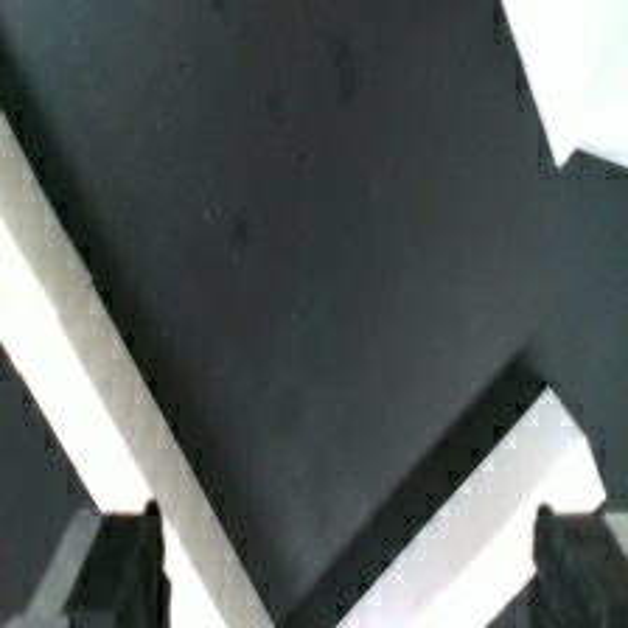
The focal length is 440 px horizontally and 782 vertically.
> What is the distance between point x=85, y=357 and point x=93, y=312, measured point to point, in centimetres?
1.9 cm.
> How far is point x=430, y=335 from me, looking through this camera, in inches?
8.1 in.
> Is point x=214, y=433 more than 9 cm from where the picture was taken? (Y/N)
Y.
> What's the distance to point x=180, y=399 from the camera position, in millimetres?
208 mm.
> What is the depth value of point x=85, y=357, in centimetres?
17.6 cm.
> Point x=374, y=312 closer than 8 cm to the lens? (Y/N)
N.
